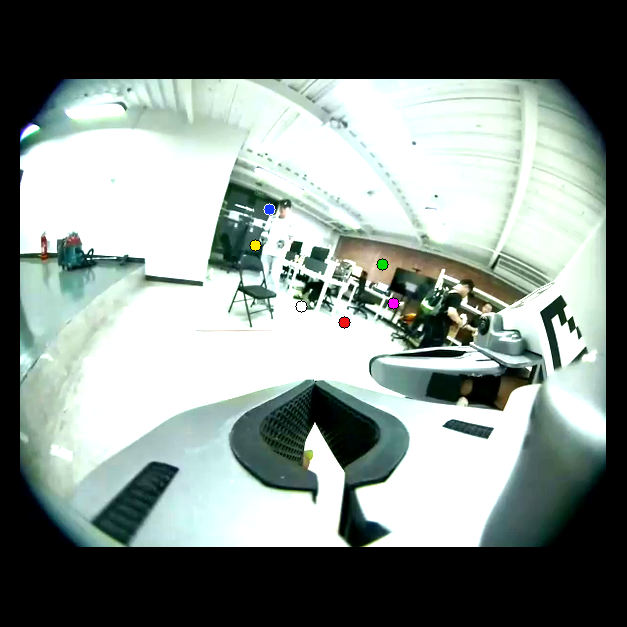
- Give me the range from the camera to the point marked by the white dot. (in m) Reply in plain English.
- Depth: 2.93 m.
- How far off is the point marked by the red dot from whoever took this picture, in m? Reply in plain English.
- Approximately 2.90 m.
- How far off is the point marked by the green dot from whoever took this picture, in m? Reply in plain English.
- The point marked by the green dot sits about 4.58 m away.
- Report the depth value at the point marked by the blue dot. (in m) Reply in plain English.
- 4.17 m, roughly.
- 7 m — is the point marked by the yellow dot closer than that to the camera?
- Yes.
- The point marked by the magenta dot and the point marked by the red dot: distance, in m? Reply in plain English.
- Straight line: 2.24 m.
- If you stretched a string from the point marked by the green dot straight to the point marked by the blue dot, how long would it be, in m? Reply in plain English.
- roughly 4.24 m
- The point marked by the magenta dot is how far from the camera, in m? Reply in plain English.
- It's about 4.12 m away.
